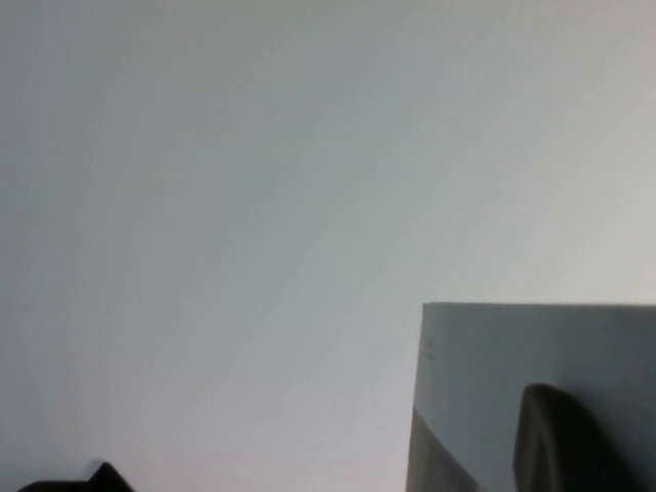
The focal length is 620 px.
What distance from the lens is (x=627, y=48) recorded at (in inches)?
18.84

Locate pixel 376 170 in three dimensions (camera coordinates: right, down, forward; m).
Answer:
(0.044, -0.064, 0.479)

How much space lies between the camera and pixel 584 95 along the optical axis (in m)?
0.482

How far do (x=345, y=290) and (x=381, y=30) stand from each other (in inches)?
7.85

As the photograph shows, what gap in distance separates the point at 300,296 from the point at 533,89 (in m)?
0.240

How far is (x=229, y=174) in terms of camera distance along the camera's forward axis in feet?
1.548

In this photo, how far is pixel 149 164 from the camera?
46.6cm

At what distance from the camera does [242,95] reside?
463mm

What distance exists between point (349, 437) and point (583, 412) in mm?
430

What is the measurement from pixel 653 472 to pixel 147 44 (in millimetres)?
443

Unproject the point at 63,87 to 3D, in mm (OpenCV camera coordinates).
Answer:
(-186, -121, 454)

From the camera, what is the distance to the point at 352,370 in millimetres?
503

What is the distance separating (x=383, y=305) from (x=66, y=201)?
0.256 metres

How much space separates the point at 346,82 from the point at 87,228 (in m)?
0.224

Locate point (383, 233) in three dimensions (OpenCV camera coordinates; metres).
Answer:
(0.051, -0.016, 0.488)

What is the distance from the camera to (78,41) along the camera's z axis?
0.449 meters

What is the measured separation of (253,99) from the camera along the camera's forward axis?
0.464 m

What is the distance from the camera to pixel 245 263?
48.4cm
